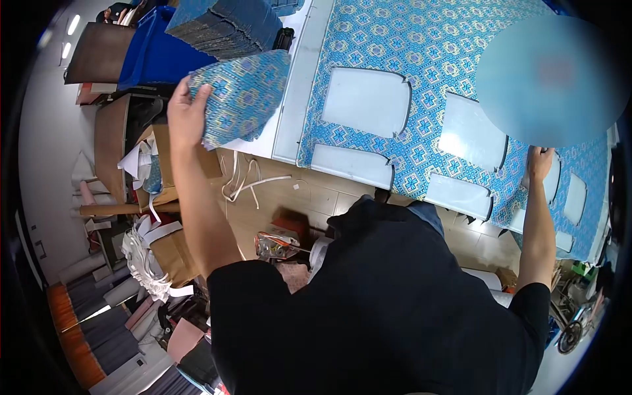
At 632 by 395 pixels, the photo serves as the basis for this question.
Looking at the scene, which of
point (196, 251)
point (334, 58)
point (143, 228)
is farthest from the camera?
point (143, 228)

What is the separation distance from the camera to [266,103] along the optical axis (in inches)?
15.49

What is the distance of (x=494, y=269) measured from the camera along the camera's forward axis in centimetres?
109.5

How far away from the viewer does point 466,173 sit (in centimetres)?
41.3

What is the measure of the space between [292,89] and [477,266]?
1778 mm

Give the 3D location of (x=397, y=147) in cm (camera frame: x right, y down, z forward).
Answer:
(19.9, -11.5, 45.8)

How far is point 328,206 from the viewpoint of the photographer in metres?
1.509

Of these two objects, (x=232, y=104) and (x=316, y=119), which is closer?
(x=232, y=104)

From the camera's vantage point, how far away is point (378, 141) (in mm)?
470

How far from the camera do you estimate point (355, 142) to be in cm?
48.8

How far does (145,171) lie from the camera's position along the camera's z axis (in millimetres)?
1468

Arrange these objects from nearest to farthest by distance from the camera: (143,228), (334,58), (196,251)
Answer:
1. (196,251)
2. (334,58)
3. (143,228)

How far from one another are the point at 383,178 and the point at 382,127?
12.9cm

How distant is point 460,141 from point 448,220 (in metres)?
1.022

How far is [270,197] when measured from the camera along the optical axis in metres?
1.622

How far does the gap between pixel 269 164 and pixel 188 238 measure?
4.342ft

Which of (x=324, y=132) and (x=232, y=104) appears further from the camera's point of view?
(x=324, y=132)

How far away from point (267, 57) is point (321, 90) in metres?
0.217

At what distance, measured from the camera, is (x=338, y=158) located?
51.8 centimetres

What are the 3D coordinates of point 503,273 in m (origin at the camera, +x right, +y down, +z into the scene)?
(1.519, 0.643, 1.007)

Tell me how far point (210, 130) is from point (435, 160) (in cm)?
51.2

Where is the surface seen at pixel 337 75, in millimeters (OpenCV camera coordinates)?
(56, -316, 469)
